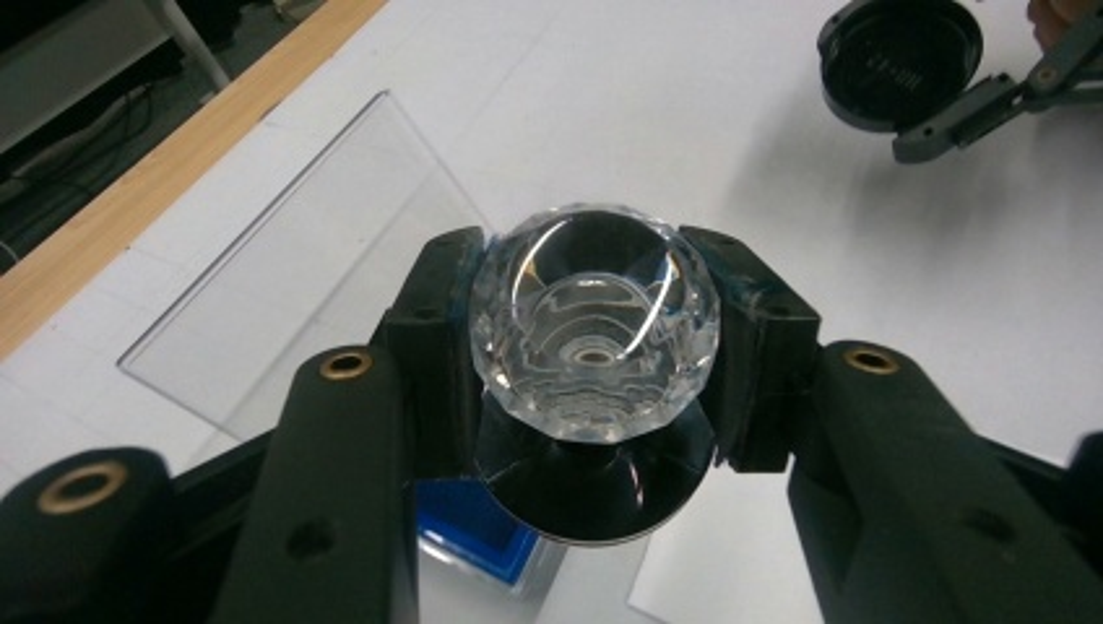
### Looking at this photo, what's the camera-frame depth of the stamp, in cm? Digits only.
9.7

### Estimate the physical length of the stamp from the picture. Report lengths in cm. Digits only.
6.2

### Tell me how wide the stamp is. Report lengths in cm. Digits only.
3.7

